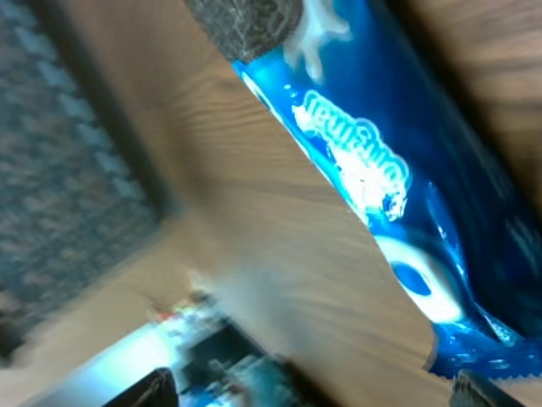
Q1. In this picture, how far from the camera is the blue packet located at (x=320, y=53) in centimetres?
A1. ~10.8 centimetres.

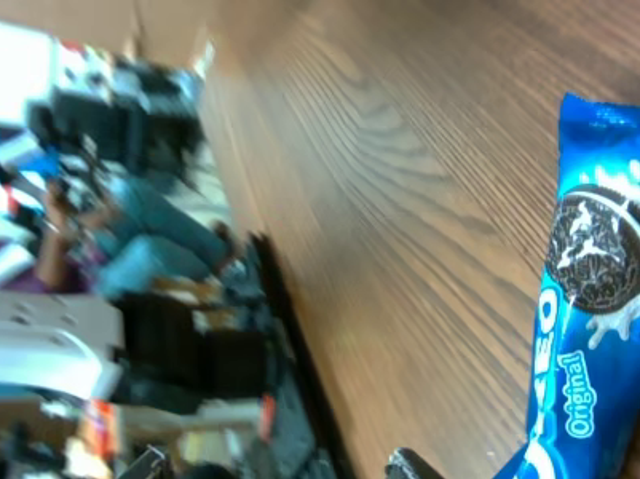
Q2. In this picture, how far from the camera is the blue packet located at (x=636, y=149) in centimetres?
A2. ~17.7 centimetres.

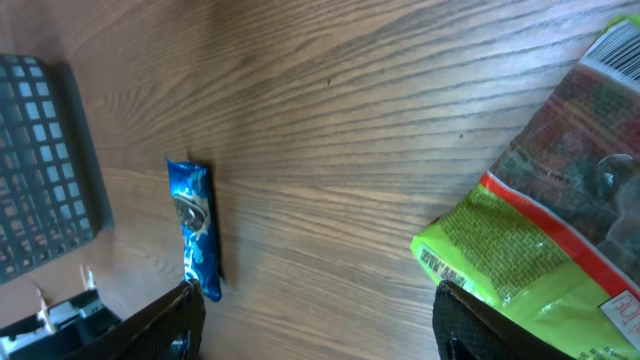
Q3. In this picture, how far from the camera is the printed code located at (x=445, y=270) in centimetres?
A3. ~20.0 centimetres.

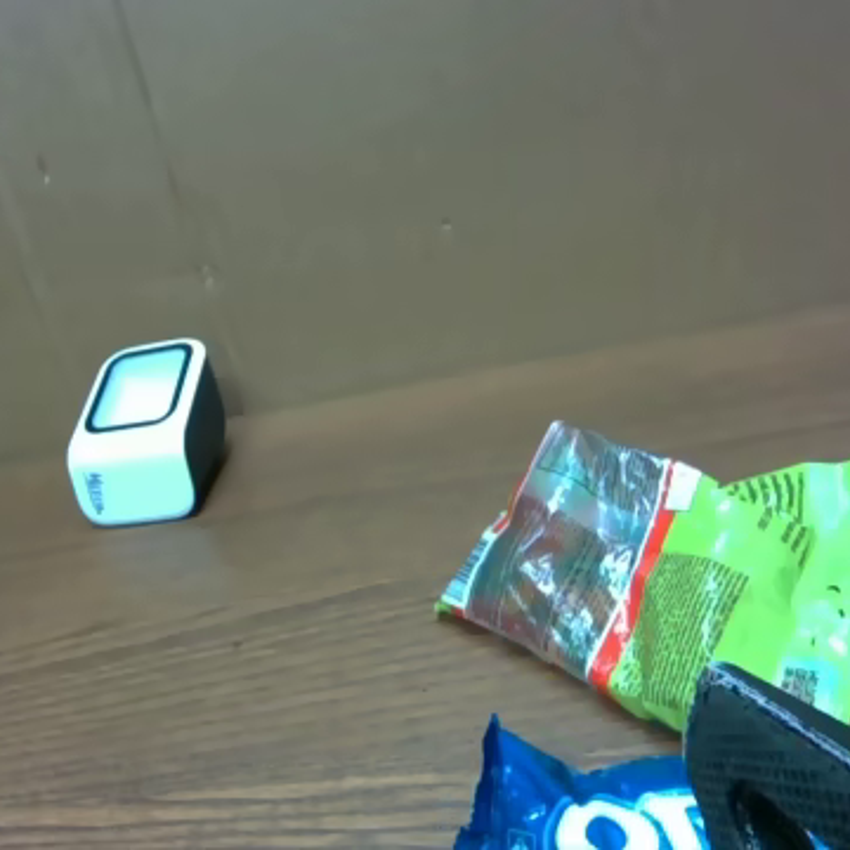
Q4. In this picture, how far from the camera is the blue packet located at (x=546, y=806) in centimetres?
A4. ~22.9 centimetres.

